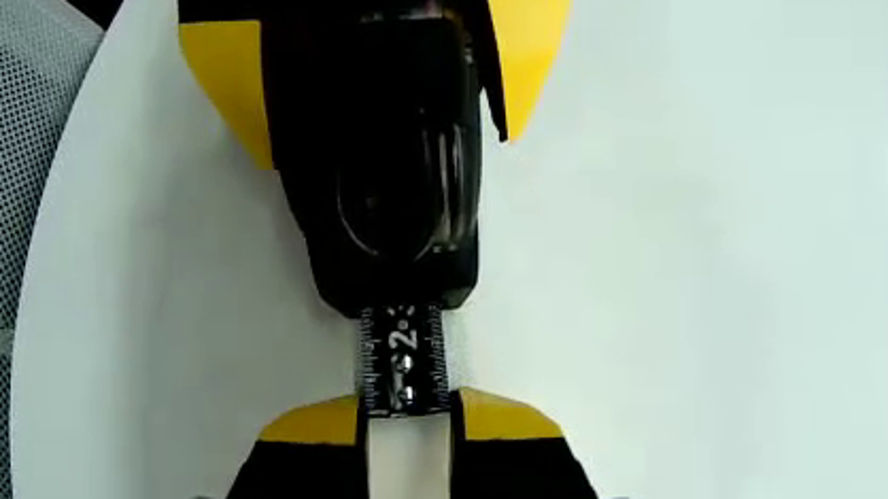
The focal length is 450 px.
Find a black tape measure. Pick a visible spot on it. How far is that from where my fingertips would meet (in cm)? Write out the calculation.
Where the fingertips would meet: pixel (428, 391), depth ≈ 12.5 cm
Black tape measure: pixel (404, 383), depth ≈ 11.4 cm
Forward = object depth - fingertip depth = 11.4 - 12.5 = -1.1 cm
Right of the fingertips ≈ -0.7 cm
Down from the fingertips ≈ -0.8 cm
Straight-line distance = sqrt(forward^2 + right^2 + down^2) = sqrt((-1.1)^2 + (-0.7)^2 + (-0.8)^2) = 1.5 cm
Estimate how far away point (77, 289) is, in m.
0.144
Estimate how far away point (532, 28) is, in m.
0.102
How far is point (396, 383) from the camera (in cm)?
11.4
